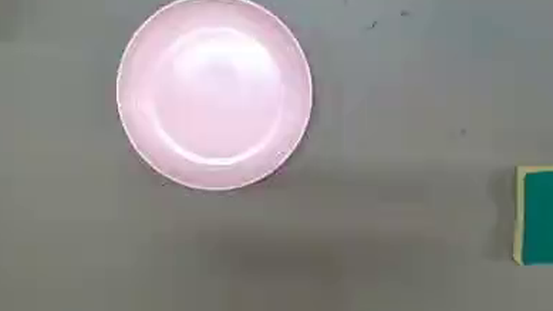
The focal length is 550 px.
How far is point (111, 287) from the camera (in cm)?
61.5
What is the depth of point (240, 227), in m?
0.601
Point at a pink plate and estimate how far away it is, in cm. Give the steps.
Location: (215, 77)
Edge pixels: (117, 92), (312, 92)
Apparent span = 312 - 117 = 195 px
Real span ≈ 19.9 cm
Distance = focal length × real span / apparent span = 550 × 19.9 / 195 = 56.1 cm
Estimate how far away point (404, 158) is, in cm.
58.3
